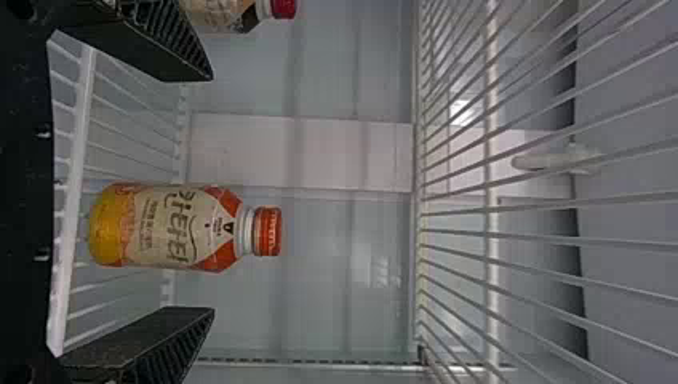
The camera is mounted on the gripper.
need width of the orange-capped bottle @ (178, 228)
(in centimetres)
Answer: approx. 5.9 centimetres
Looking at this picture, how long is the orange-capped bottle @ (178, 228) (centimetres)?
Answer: approx. 12.7 centimetres
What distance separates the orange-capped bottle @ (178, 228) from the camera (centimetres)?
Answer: approx. 23.4 centimetres
